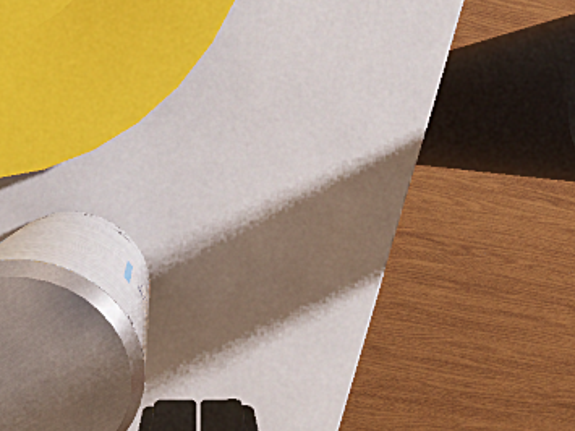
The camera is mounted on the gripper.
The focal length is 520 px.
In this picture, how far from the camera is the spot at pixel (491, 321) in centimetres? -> About 140.0cm.
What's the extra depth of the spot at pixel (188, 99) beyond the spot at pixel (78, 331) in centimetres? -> About 10.5cm.
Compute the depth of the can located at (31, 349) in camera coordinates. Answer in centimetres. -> About 14.1cm.
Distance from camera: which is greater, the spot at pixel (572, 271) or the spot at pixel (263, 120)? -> The spot at pixel (572, 271).
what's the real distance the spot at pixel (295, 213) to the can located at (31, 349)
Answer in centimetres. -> About 15.5cm.
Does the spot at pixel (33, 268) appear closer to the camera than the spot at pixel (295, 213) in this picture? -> Yes.
